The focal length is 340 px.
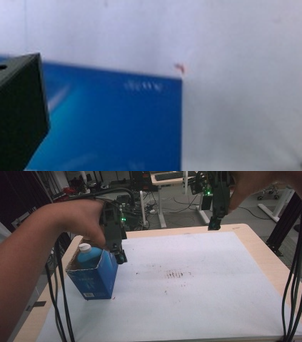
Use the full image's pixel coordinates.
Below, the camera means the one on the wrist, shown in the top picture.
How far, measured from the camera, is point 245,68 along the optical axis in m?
0.328

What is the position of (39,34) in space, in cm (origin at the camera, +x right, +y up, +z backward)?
(-10.9, 5.0, -33.4)

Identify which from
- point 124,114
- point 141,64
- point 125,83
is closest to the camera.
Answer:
point 124,114

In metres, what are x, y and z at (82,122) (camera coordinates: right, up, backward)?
(-0.048, -0.026, -0.243)

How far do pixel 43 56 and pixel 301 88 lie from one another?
0.262 metres

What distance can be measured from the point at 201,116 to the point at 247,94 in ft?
0.173

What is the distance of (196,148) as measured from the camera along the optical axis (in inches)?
14.41

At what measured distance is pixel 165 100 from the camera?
288 millimetres

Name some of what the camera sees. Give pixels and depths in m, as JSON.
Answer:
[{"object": "carton", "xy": [104, 120], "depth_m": 0.248}]

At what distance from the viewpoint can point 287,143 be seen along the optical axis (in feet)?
1.165

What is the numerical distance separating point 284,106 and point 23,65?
1.002 ft

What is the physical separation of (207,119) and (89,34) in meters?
0.148

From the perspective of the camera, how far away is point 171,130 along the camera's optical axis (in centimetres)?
24.5

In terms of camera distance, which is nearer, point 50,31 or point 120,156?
point 120,156

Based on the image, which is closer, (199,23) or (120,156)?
(120,156)

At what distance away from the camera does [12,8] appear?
32.7 cm

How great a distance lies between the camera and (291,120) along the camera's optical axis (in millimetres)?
345

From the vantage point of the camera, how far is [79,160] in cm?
20.3
